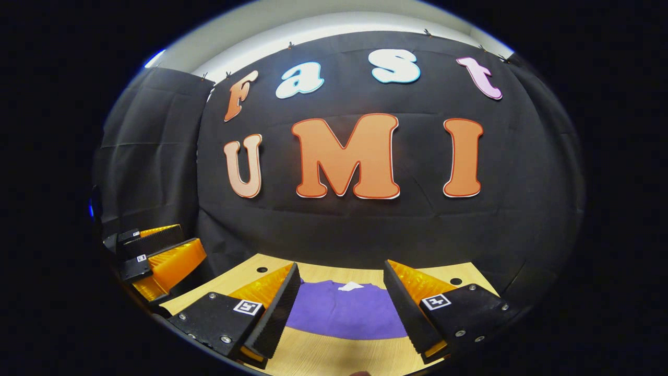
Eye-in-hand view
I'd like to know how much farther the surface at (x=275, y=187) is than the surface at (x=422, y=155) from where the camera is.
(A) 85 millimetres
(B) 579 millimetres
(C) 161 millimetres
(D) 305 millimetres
C
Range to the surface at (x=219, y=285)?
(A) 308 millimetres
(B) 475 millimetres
B
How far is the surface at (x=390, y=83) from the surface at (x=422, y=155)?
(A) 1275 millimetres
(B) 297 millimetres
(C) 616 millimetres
B
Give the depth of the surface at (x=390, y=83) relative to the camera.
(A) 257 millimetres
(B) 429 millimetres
B
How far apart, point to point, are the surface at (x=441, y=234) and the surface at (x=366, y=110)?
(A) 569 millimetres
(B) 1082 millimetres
A
